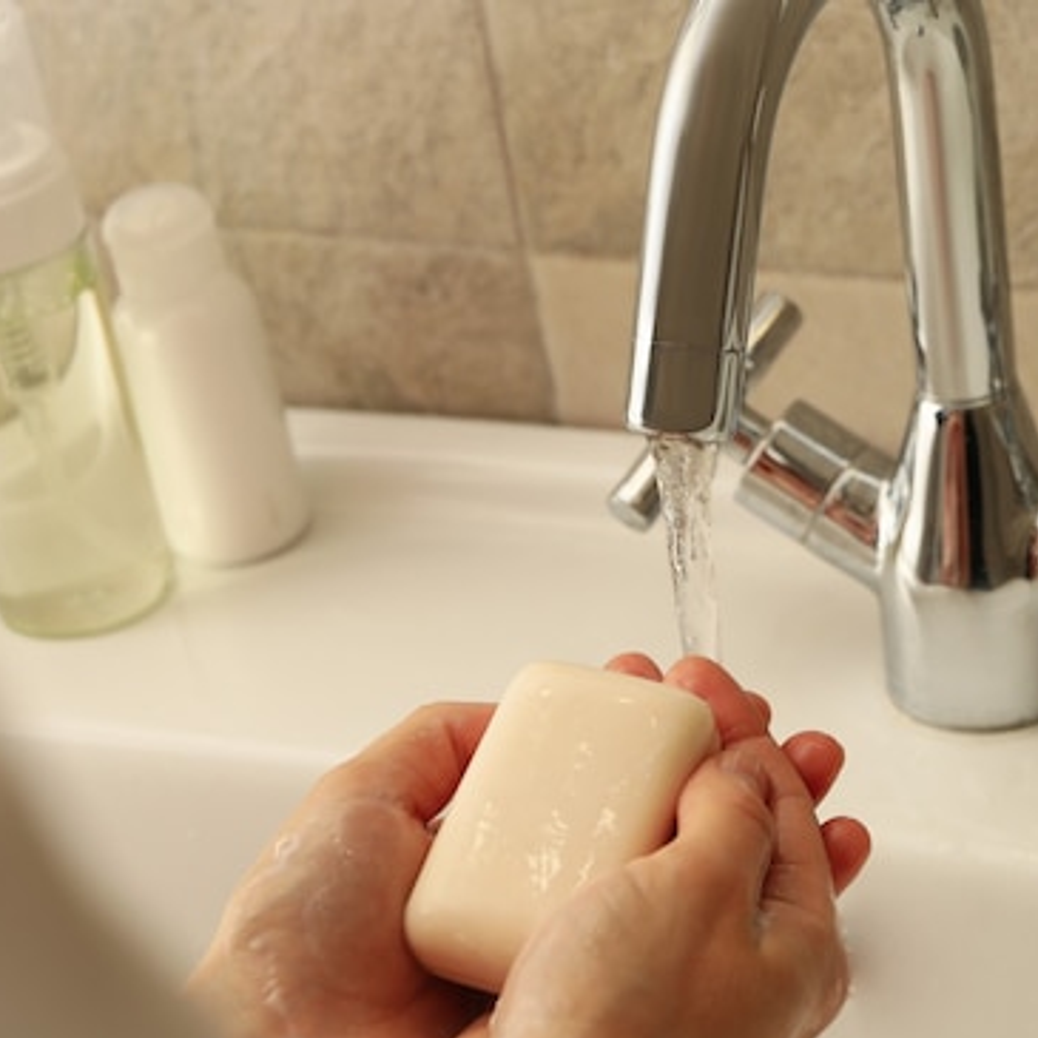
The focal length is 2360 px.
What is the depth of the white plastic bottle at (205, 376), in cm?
82.0
